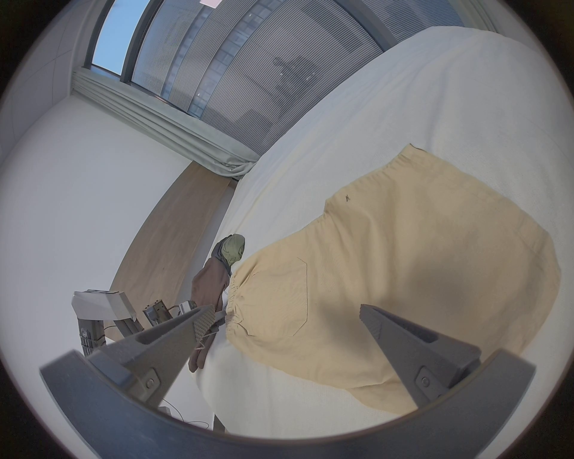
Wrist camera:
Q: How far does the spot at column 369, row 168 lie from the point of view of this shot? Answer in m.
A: 0.238
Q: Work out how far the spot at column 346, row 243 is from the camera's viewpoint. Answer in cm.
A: 20.8
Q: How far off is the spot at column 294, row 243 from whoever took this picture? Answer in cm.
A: 27.0
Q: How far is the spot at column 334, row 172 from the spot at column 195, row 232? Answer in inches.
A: 39.7
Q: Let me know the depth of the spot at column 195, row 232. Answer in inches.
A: 38.9
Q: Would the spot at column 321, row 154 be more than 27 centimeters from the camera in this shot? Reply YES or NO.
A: YES
